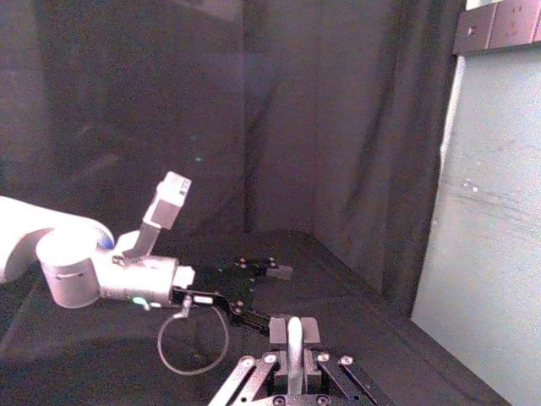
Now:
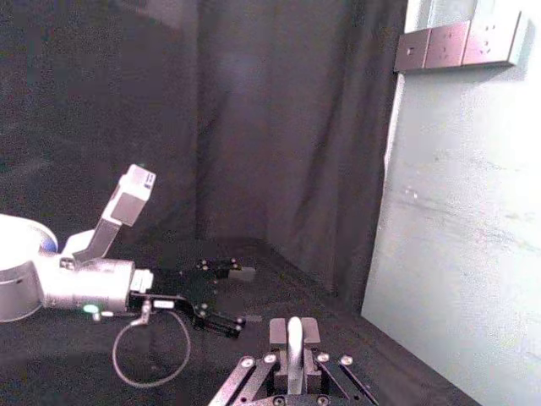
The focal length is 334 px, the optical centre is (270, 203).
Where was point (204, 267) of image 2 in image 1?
[243, 265]
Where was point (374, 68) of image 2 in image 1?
[430, 51]
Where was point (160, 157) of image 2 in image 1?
[209, 154]
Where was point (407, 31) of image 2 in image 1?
[468, 8]
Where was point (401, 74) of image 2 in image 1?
[460, 57]
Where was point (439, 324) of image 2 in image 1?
[499, 329]
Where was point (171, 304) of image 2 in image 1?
[210, 300]
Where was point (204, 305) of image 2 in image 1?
[239, 303]
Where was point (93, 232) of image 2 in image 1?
[138, 233]
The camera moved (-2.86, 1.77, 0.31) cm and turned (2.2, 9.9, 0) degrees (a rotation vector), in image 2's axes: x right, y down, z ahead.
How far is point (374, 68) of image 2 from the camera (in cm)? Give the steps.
In image 1: (430, 51)
Lens distortion: small
Corrected for the turn = (430, 51) rotated by (-2.2, -9.9, 0) degrees = (362, 75)
Shift in x = 362 − 374 = -12 px
Pixels from centre = 362 − 270 = 92 px
Depth = (focal length × move right − pixels from centre × move ahead) / shift = (334 × (-2.86) − 92 × 0.31) / (-12) = (-955.24 − 28.52) / (-12) = -983.76 / (-12) = 82.0 cm
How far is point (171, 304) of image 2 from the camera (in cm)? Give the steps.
In image 1: (210, 300)
Lens distortion: small
Corrected for the turn = (210, 300) rotated by (-2.2, -9.9, 0) degrees = (147, 319)
Shift in x = 147 − 171 = -24 px
Pixels from centre = 147 − 270 = -123 px
Depth = (focal length × move right − pixels from centre × move ahead) / shift = (334 × (-2.86) − (-123) × 0.31) / (-24) = (-955.24 − (-38.13)) / (-24) = -917.11 / (-24) = 38.2 cm
